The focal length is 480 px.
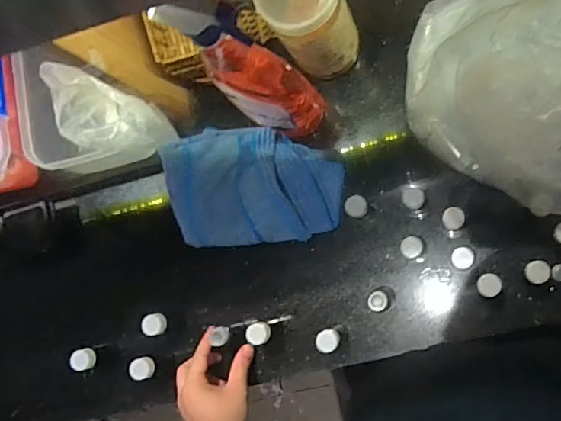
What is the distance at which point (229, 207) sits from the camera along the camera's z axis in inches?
25.28

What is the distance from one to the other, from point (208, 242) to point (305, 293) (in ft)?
0.463

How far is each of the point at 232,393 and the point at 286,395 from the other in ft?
3.216

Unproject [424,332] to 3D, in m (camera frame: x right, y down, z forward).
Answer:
(0.179, 0.152, 0.572)

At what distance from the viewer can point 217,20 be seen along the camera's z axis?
0.413 metres

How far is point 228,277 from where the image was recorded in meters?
0.688

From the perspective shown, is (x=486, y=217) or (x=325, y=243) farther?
(x=325, y=243)

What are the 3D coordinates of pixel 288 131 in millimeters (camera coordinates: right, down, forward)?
(14, -102, 647)

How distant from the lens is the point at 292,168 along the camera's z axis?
2.055ft

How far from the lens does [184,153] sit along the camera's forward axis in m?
0.628

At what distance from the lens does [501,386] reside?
54.9cm

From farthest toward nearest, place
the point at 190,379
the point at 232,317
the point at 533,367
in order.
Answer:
the point at 232,317 > the point at 190,379 > the point at 533,367

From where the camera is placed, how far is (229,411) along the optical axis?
0.572 m

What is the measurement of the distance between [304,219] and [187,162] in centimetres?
15.8

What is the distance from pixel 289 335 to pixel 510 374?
0.933 ft

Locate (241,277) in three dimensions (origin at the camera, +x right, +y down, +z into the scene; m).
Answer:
(-0.049, 0.093, 0.678)

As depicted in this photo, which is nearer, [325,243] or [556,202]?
[556,202]

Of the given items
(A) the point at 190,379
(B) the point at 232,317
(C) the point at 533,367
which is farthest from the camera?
(B) the point at 232,317

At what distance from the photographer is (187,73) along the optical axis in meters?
0.681

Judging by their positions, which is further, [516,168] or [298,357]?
[298,357]

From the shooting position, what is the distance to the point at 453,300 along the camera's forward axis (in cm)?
56.3

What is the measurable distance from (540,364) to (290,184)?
381 millimetres

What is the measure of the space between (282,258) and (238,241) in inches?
2.37
